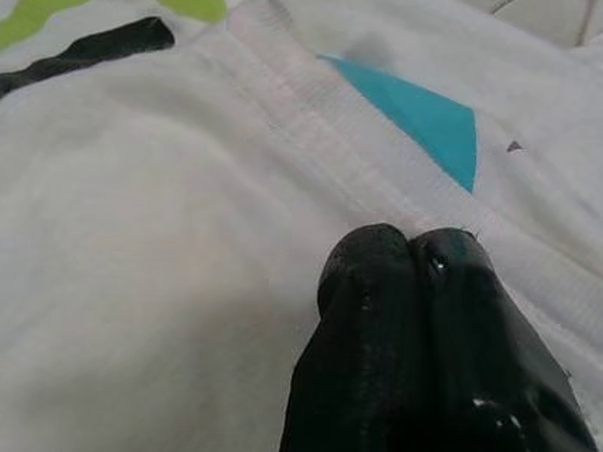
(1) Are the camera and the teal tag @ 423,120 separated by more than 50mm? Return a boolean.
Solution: true
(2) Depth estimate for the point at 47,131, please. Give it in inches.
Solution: about 5.2in
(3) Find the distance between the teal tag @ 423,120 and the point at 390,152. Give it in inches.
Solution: about 0.4in
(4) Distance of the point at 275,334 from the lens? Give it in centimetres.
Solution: about 10.6cm
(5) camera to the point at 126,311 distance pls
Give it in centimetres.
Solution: about 11.0cm
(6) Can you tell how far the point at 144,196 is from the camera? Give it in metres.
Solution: about 0.122m
